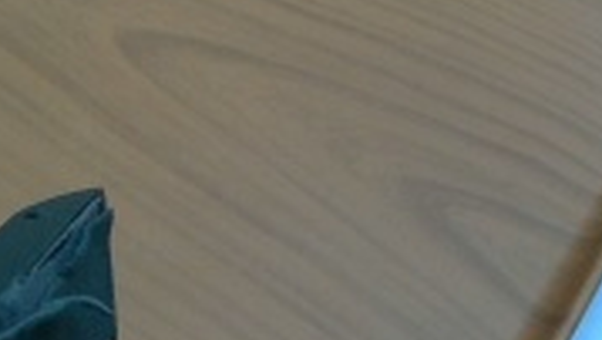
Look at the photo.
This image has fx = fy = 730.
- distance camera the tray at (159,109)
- 21.1 centimeters
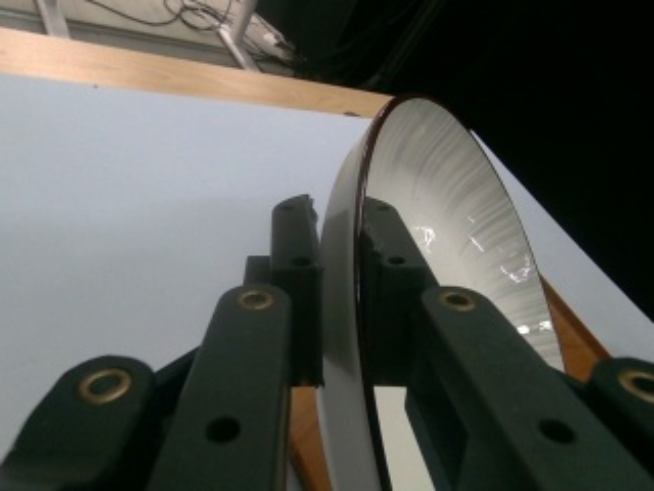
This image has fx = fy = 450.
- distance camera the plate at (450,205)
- 20.6 centimeters
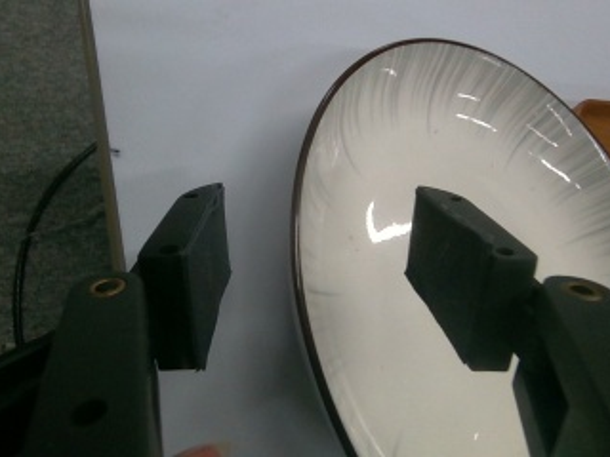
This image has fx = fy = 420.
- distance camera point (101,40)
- 12.5 centimeters
